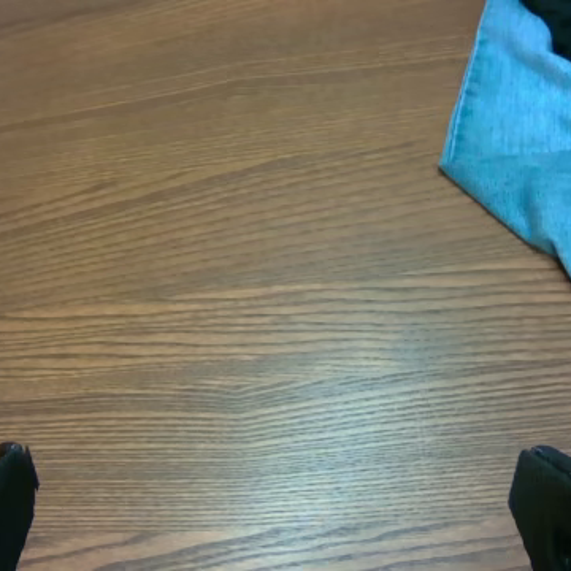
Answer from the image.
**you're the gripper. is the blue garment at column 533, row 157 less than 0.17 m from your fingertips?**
no

